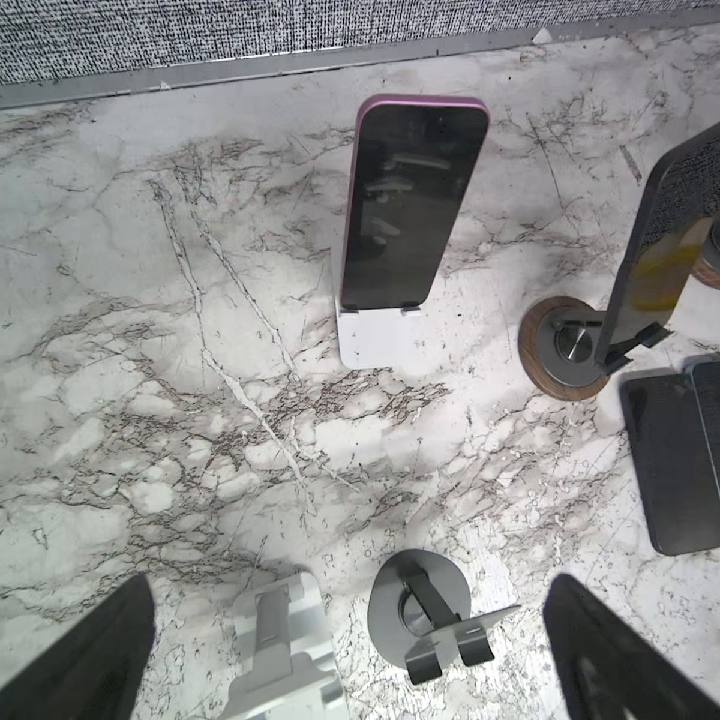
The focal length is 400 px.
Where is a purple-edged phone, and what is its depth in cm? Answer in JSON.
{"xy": [416, 136], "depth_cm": 21.1}
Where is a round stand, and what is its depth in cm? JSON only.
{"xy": [556, 351], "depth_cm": 36.5}
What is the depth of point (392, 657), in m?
0.313
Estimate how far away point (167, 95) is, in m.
0.374
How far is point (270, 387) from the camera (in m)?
0.339
